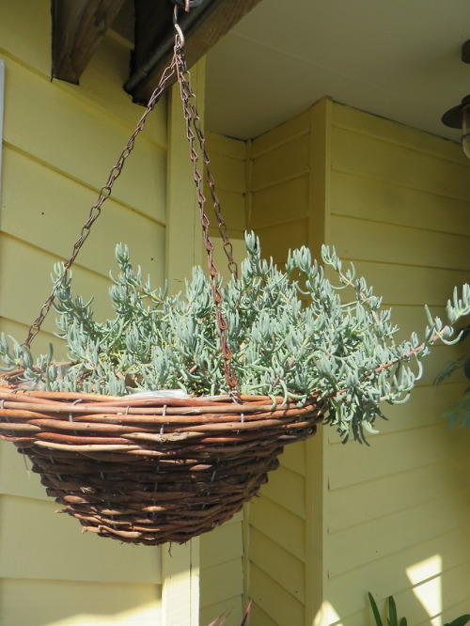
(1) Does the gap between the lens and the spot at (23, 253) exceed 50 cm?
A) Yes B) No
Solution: A)
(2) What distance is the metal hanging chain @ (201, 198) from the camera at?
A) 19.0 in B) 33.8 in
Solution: B)
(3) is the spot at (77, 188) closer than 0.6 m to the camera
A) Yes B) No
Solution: B)
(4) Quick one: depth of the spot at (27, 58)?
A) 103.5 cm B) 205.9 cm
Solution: A)
